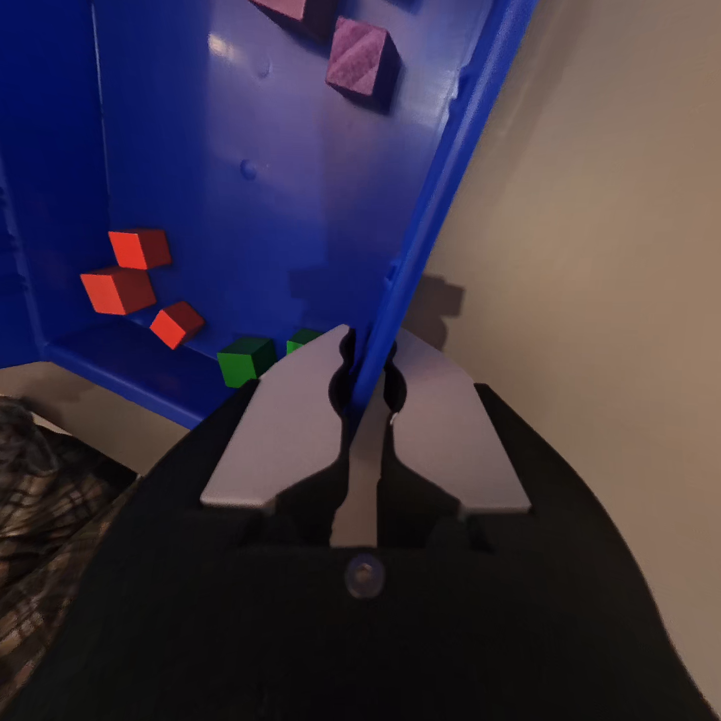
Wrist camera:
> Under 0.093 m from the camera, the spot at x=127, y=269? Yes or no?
No.
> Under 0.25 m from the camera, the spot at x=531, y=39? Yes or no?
Yes.
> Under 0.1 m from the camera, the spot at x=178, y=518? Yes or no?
Yes.
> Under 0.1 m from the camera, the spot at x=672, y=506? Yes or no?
No.
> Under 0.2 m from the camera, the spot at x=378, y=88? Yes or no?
Yes.
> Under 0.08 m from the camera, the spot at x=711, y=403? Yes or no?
No.
